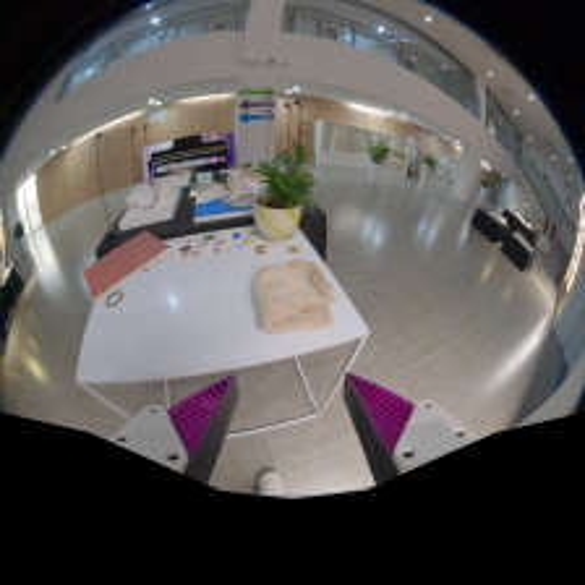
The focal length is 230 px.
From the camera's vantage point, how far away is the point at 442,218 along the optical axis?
375.1cm

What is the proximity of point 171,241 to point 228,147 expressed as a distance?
3.406m

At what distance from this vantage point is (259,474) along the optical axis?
0.849 metres

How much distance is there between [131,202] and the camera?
948 millimetres

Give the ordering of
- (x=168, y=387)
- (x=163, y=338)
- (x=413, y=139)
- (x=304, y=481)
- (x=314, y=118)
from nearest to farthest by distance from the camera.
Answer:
(x=163, y=338) < (x=304, y=481) < (x=168, y=387) < (x=314, y=118) < (x=413, y=139)

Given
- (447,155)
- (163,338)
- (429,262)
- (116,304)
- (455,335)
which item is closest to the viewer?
(163,338)

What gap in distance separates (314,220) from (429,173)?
6128 millimetres

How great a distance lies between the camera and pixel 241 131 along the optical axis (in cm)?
289.2

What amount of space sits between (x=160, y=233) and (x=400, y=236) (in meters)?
2.831

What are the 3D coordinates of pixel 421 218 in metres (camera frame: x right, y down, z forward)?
(2.316, -1.322, 3.487)

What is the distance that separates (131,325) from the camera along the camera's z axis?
508mm

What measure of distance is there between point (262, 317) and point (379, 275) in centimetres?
182.2

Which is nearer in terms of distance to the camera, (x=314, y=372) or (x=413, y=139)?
(x=314, y=372)

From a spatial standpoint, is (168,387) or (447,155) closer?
(168,387)

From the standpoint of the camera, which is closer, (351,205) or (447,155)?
(351,205)

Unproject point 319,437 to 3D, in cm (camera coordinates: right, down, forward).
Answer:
(14.3, 77.1, 102.6)

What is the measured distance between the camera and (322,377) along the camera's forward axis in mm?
1315

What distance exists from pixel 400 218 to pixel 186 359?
3.720m

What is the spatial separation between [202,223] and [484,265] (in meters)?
3.807

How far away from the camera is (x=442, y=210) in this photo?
164.10 inches

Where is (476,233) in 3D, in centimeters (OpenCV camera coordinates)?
(393.6, -124.1, 355.8)

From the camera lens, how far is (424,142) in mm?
5435

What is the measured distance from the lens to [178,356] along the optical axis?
0.465 metres
